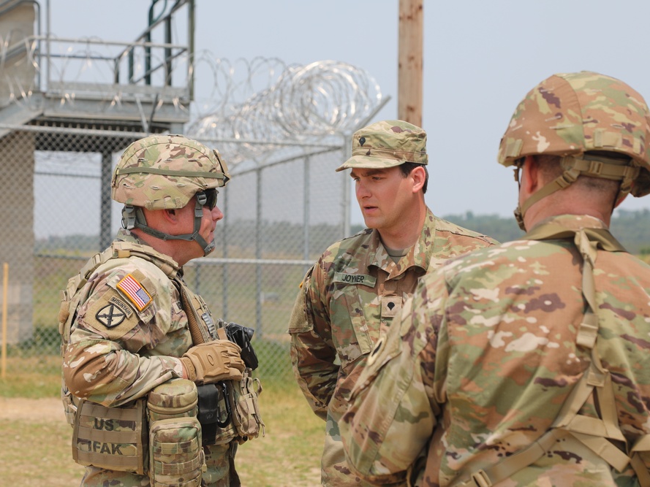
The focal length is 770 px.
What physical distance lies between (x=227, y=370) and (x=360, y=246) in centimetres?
86

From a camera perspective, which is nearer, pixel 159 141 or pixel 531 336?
pixel 531 336

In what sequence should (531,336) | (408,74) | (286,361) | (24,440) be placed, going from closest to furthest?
(531,336), (408,74), (24,440), (286,361)

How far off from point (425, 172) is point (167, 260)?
1.18 meters

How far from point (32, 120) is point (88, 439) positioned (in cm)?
871

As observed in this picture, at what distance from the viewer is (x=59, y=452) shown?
21.6ft

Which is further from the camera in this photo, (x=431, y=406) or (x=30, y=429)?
(x=30, y=429)

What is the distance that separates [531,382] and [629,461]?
0.26 m

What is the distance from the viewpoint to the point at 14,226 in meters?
10.7

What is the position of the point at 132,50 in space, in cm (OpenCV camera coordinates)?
(-290, -291, 1155)

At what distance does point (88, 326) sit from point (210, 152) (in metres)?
0.92

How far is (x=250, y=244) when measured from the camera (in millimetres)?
11056

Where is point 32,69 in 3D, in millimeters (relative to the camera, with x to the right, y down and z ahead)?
(-3944, -2347, 10342)

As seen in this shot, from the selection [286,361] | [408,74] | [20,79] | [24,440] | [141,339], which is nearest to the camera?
[141,339]

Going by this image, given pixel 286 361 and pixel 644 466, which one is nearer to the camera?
pixel 644 466

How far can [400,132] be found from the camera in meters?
3.24

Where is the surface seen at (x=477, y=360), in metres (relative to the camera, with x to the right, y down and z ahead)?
(0.32, 0.25, 1.62)

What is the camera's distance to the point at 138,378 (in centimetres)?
260

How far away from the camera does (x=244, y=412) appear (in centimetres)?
293

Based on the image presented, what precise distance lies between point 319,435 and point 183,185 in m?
4.61

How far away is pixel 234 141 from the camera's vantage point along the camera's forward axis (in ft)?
25.0

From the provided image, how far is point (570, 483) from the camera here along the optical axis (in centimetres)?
158

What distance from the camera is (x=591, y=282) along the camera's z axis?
63.6 inches
